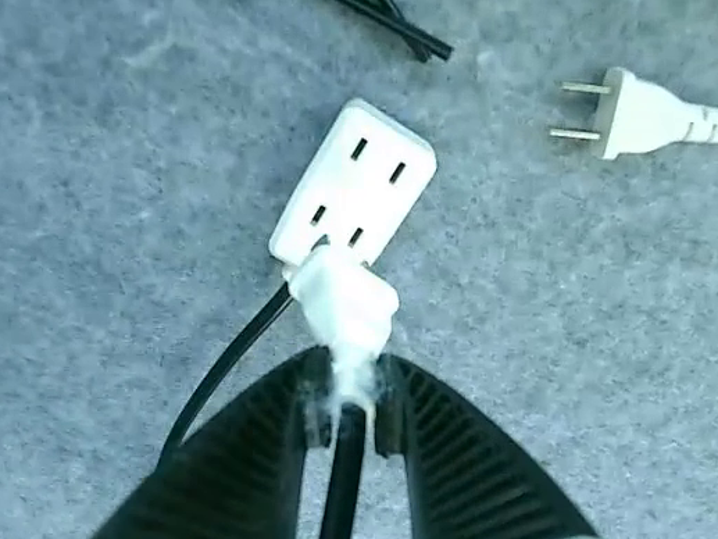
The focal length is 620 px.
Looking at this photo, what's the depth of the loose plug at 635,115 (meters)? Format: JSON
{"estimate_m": 0.159}
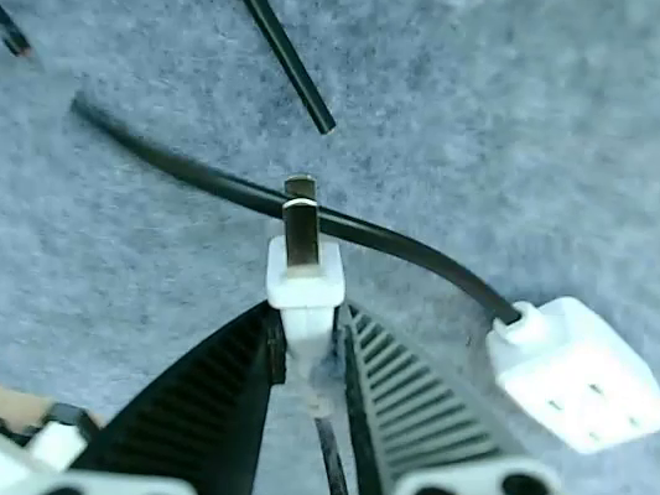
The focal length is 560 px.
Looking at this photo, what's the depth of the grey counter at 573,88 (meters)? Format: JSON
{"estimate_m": 0.128}
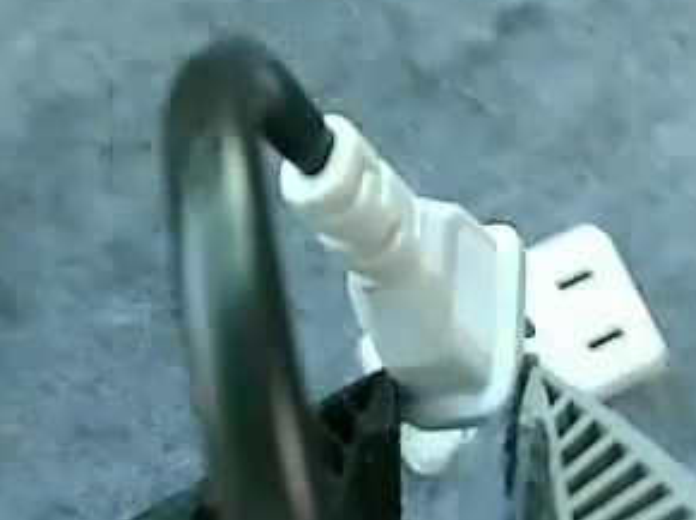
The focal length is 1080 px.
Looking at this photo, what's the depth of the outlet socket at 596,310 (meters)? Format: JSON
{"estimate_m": 0.194}
